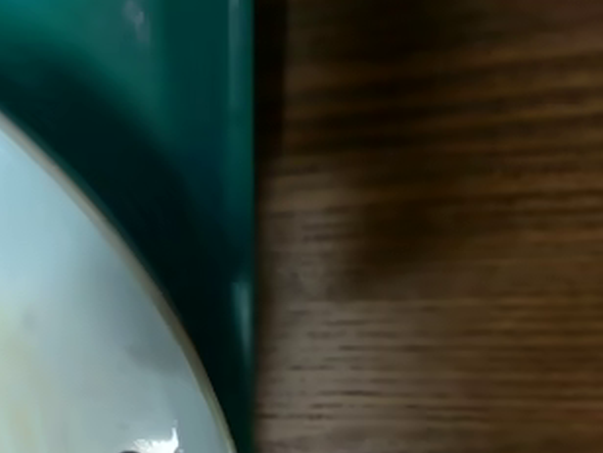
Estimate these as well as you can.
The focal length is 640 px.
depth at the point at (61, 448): 11.9 cm.
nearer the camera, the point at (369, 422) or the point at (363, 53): The point at (363, 53).
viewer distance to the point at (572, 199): 10.8 cm.
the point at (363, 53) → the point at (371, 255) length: 3.4 cm.
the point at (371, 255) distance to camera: 11.3 cm.
